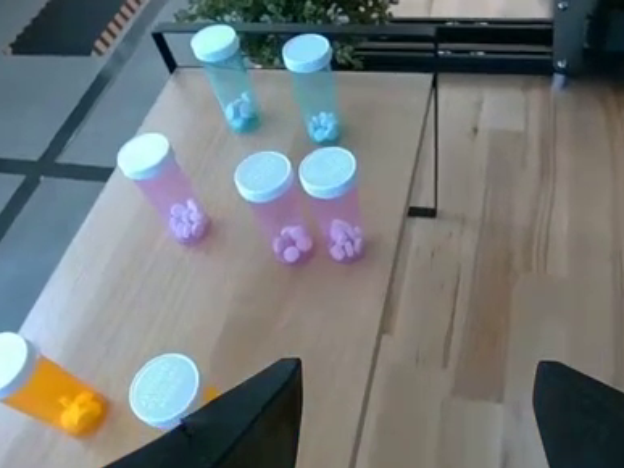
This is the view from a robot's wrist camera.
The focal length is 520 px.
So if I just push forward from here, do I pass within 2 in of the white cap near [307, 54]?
no
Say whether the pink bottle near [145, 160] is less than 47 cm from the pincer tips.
yes
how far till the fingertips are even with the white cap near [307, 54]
0.214 m
